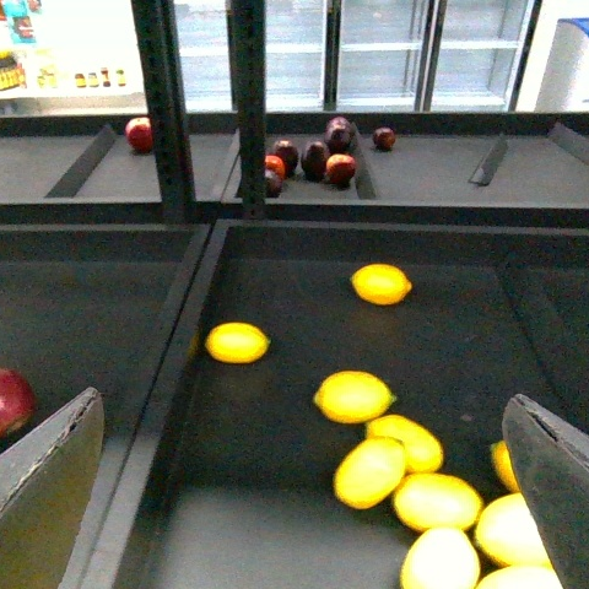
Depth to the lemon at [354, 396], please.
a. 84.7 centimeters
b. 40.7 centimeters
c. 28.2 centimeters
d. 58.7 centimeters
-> d
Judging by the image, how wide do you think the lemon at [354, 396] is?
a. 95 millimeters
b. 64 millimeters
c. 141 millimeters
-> b
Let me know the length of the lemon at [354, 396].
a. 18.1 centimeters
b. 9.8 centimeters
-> b
